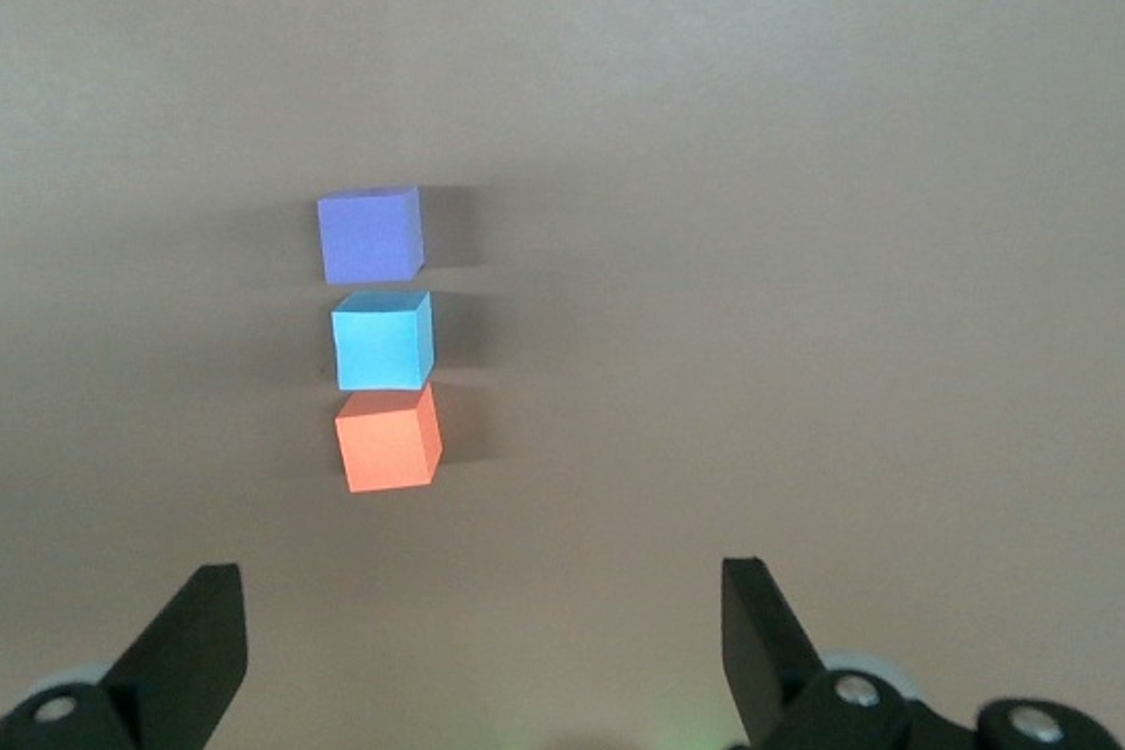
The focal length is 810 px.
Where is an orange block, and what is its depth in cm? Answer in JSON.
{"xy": [390, 440], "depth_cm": 59.8}
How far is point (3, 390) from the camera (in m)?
0.663
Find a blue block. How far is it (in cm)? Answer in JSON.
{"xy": [371, 227], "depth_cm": 55.0}
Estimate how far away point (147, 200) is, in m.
0.618
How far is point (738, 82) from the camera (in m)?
0.577
